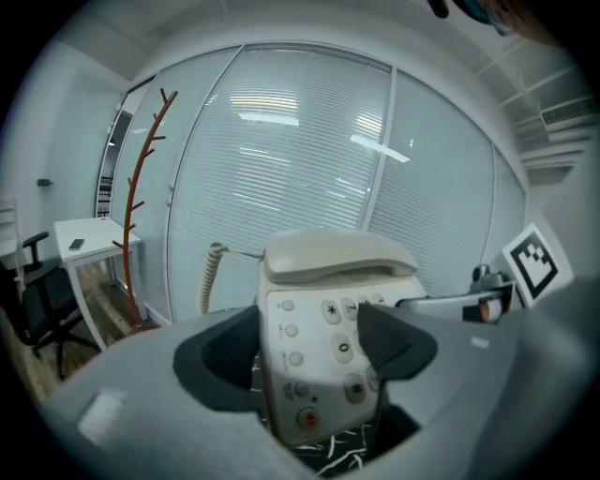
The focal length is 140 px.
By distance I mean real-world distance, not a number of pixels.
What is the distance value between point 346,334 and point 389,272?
6.7 cm

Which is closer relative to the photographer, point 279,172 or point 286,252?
point 286,252

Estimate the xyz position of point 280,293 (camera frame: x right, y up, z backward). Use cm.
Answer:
(-1.5, -3.8, -9.3)

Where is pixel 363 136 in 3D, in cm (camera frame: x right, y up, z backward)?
(27.0, 45.9, -52.5)

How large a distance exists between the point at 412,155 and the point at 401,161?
0.287 ft

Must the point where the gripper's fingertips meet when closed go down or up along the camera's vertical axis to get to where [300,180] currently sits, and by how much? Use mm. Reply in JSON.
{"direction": "up", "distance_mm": 295}

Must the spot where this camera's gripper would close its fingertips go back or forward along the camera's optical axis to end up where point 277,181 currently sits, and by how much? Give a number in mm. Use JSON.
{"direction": "forward", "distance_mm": 452}

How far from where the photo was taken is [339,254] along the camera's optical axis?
3.82 inches

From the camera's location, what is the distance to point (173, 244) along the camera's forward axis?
22.68 inches

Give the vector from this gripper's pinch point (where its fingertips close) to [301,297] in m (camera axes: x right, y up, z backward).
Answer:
(-0.009, 0.012, 0.016)

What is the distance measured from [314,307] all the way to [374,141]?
729 millimetres

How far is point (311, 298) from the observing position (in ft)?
0.309

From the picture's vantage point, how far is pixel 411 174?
0.549 meters

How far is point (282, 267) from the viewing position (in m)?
0.091

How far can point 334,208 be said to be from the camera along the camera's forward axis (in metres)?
0.578

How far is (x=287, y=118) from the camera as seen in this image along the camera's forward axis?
0.522 m

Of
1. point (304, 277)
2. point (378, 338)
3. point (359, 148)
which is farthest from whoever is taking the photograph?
point (359, 148)

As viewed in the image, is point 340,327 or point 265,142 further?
point 265,142

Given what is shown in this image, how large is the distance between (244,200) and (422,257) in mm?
914

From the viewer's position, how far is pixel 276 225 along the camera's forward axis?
58.8 cm

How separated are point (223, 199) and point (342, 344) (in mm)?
663

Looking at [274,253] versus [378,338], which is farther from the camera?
[274,253]

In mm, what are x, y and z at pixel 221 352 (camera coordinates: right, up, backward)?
(-35, -48, -46)

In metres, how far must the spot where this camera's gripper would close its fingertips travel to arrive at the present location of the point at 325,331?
0.029

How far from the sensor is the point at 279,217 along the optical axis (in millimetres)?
584

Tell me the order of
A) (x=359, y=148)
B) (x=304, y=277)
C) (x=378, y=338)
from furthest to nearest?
(x=359, y=148), (x=304, y=277), (x=378, y=338)

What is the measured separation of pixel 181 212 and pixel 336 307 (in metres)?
0.794
